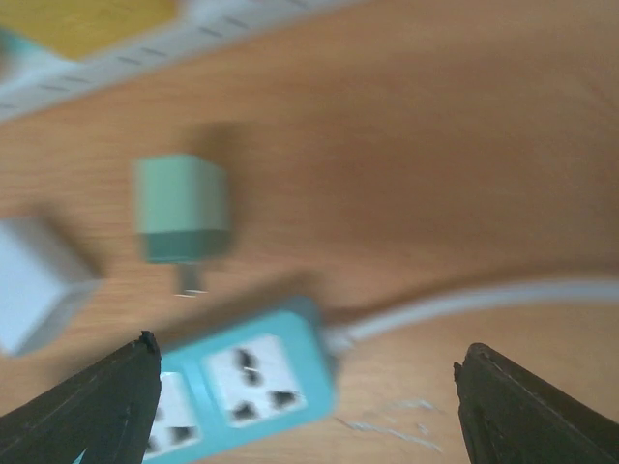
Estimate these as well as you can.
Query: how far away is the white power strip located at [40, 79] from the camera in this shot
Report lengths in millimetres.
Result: 178 mm
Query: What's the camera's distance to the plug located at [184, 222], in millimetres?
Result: 152 mm
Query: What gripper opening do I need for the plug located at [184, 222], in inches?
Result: 1.6 in
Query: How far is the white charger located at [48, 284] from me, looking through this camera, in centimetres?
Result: 17.5 cm
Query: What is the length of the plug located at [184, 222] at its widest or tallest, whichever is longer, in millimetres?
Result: 62 mm
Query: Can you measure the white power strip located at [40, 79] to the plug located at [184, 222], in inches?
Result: 4.2 in
